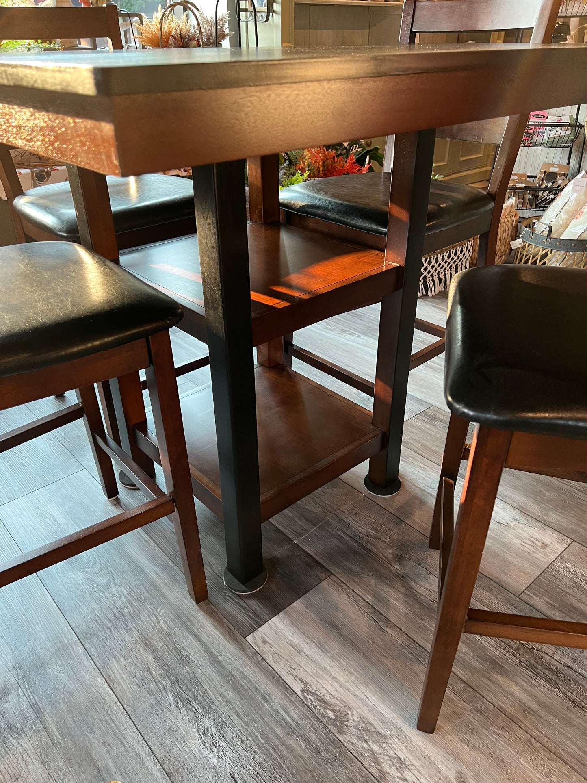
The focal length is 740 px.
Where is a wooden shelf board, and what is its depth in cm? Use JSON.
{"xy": [276, 277], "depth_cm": 145.7}
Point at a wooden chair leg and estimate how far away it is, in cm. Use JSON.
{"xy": [462, 565], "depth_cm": 112.1}
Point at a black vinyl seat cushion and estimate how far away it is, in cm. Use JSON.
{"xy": [373, 204], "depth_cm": 162.7}
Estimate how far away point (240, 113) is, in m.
0.868
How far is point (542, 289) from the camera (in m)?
1.207
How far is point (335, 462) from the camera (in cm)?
160.4
